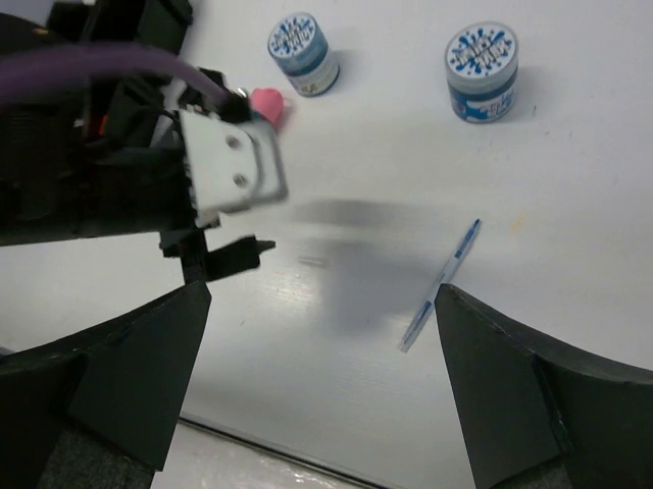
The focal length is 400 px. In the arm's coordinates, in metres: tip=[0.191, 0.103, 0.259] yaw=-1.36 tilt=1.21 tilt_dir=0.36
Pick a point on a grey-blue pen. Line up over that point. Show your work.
Grey-blue pen: at (424, 308)
Where the gripper would land: (434, 338)
Gap right in the image ~ -0.006 m
Gap up in the image ~ 0.028 m
Image right, in the arm's axes = (cos(yaw), sin(yaw)) = (cos(-1.36), sin(-1.36)) = (0.209, -0.978)
Image up, in the arm's axes = (-sin(yaw), cos(yaw)) = (0.978, 0.209)
Move = gap right * image right + gap up * image up = -0.006 * (0.209, -0.978) + 0.028 * (0.978, 0.209) = (0.026, 0.012) m
Target = tip + move = (0.191, 0.103) + (0.026, 0.012) = (0.217, 0.115) m
Length of the move = sqrt(0.026**2 + 0.012**2) = 0.029 m
Lined up before moving (within 0.02 m)? 0.029 >= 0.02, so no
